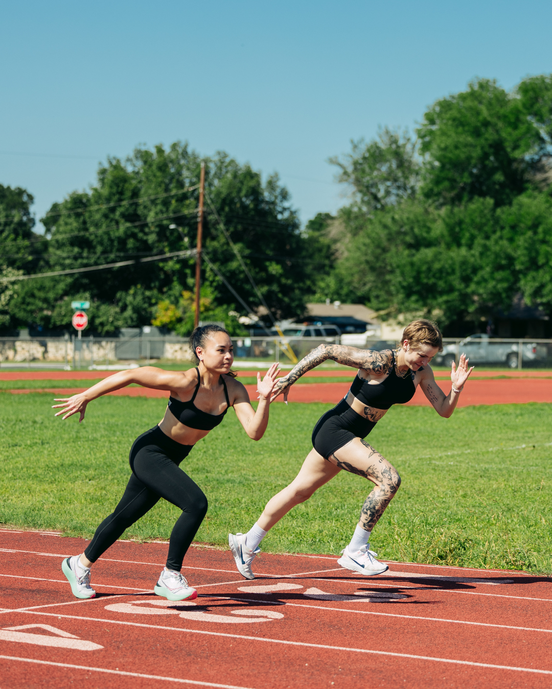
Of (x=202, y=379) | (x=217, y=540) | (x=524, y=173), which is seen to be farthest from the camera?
(x=524, y=173)

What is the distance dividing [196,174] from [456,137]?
26.2 m

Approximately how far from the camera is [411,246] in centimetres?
5406

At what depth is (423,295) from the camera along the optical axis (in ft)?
169

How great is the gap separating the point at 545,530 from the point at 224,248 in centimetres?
5848

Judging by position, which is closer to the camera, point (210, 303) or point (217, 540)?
point (217, 540)

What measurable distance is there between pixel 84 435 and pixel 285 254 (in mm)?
55412

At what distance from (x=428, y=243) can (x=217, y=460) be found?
41.4 m

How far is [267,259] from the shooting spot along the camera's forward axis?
226ft

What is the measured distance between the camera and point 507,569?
712 cm

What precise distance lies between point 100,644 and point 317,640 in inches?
50.1

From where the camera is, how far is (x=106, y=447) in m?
14.5

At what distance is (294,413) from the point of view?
70.2 ft

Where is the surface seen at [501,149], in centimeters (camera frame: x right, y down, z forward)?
(1405, -1217, 5059)

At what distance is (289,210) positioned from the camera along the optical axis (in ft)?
233

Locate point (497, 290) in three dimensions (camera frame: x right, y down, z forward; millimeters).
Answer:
(13041, -3181, 47812)

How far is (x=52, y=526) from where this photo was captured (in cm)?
873

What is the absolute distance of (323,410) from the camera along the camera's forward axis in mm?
22547

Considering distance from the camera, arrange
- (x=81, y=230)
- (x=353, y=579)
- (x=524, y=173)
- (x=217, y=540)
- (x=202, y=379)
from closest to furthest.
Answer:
(x=202, y=379)
(x=353, y=579)
(x=217, y=540)
(x=524, y=173)
(x=81, y=230)

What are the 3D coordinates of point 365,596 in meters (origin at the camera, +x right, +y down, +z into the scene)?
(0.67, 1.88, 6.03)

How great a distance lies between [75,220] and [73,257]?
3.05m

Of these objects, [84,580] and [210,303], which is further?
[210,303]

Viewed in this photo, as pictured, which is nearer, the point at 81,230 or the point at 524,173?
the point at 524,173
